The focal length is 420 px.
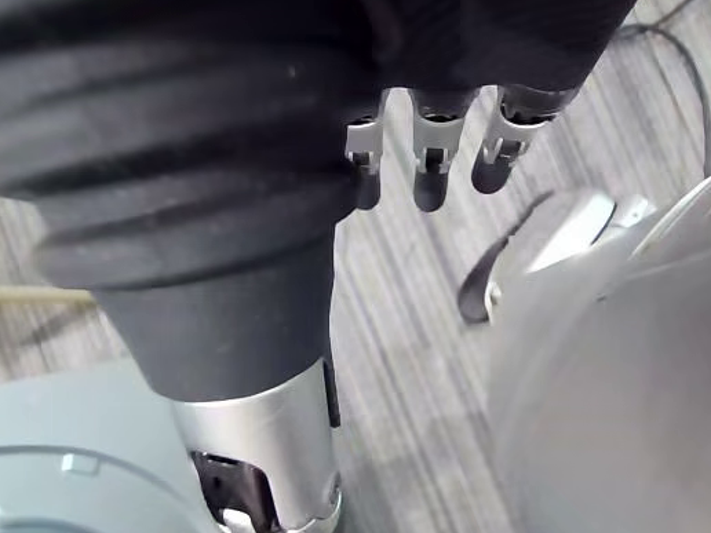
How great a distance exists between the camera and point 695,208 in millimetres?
102

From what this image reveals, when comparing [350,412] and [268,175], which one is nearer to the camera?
[268,175]

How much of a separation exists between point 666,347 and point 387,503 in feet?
1.998

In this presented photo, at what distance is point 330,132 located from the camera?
6.2 centimetres

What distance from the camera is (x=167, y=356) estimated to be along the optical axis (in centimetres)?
5.8

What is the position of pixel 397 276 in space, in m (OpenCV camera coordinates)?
(0.059, 0.014, 0.587)

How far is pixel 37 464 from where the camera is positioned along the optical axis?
0.363 meters

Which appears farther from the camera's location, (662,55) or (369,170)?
(662,55)

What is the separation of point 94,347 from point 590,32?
89.8cm

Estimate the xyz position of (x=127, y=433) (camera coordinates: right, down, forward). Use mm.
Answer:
(-245, 180, 441)

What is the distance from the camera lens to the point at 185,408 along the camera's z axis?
6.2 cm

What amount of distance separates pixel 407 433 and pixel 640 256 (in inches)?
20.88

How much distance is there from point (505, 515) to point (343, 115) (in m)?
0.627

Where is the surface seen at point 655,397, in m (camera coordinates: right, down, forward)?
(0.064, 0.028, 0.087)

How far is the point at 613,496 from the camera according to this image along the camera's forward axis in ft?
0.364

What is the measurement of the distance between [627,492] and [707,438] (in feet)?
0.092

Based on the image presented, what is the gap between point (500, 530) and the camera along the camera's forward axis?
0.537 m

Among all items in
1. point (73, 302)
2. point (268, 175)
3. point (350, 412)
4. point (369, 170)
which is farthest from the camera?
point (73, 302)

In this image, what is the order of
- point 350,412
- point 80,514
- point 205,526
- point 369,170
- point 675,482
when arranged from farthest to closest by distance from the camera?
point 350,412, point 205,526, point 80,514, point 369,170, point 675,482

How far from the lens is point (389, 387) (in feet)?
1.937

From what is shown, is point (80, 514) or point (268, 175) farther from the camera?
point (80, 514)

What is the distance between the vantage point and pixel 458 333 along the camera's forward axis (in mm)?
557

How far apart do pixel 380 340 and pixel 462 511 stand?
0.858 feet
